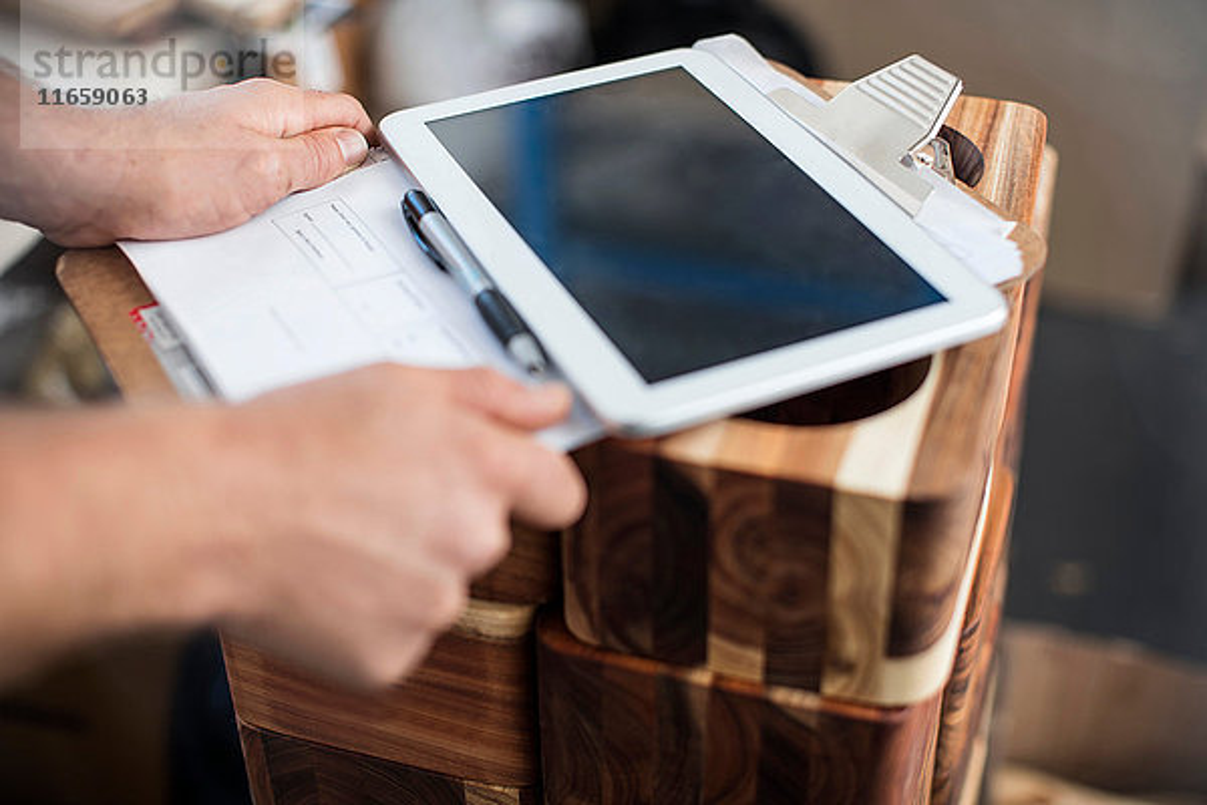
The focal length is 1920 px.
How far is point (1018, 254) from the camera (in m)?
0.722
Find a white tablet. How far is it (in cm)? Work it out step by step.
Pixel: (682, 238)
Opposite edges: (381, 129), (978, 335)
Span in the image = √((978 − 381)² + (335 − 129)²) = 632 px
True span ≈ 23.3 cm
Depth = focal length × true span / span in the image = 1920 × 23.3 / 632 = 70.8 cm
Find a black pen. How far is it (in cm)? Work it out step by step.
Pixel: (473, 280)
Opposite edges: (407, 194), (544, 373)
Span in the image = √((544 − 407)² + (373 − 194)²) = 225 px
True span ≈ 8.3 cm
Depth = focal length × true span / span in the image = 1920 × 8.3 / 225 = 70.8 cm
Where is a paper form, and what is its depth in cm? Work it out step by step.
Pixel: (322, 294)
Opposite edges: (121, 246), (600, 427)
Span in the image = √((600 − 121)² + (427 − 246)²) = 512 px
True span ≈ 19.2 cm
Depth = focal length × true span / span in the image = 1920 × 19.2 / 512 = 72.0 cm
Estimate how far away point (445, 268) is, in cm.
72.6
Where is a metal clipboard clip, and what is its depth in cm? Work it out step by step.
Pixel: (886, 125)
Opposite edges: (769, 97), (946, 143)
Span in the image = √((946 − 769)² + (143 − 97)²) = 183 px
True span ≈ 7.4 cm
Depth = focal length × true span / span in the image = 1920 × 7.4 / 183 = 77.6 cm
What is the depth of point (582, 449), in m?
0.667
